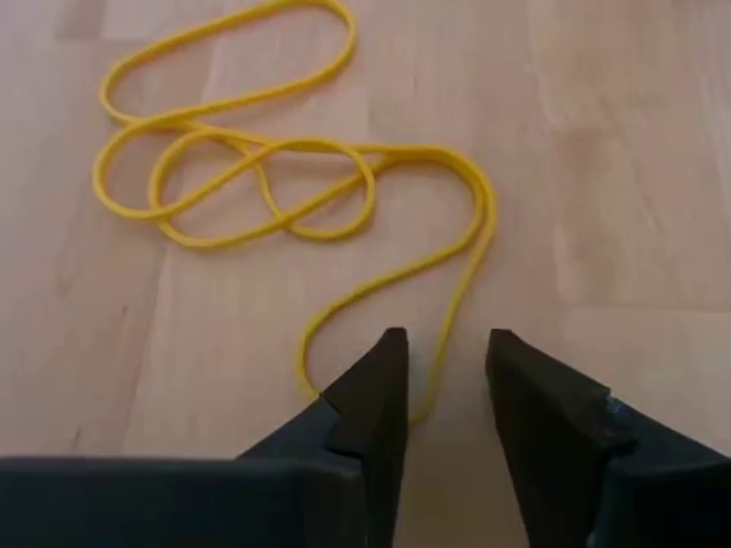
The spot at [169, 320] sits 0.123 m from the camera.
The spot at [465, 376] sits 0.110 m from the camera.
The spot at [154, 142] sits 0.144 m from the camera.
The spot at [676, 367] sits 0.105 m from the camera.
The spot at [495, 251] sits 0.121 m from the camera.
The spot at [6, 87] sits 0.155 m from the camera.
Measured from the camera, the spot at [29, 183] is 0.141 m away.
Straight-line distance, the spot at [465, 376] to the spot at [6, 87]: 0.157 m.
